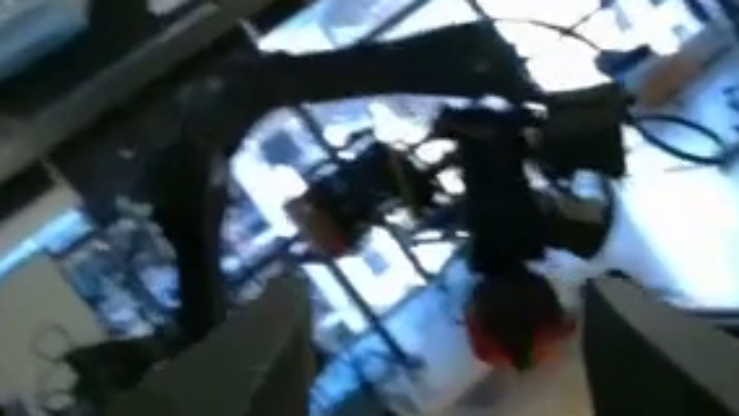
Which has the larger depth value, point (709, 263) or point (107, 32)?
point (107, 32)
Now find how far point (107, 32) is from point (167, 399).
427.0 cm
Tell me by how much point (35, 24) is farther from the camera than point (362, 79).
338.0 cm
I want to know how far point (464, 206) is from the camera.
66.8 cm
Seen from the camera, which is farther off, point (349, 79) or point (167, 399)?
point (349, 79)
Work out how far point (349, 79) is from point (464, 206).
13.4 cm
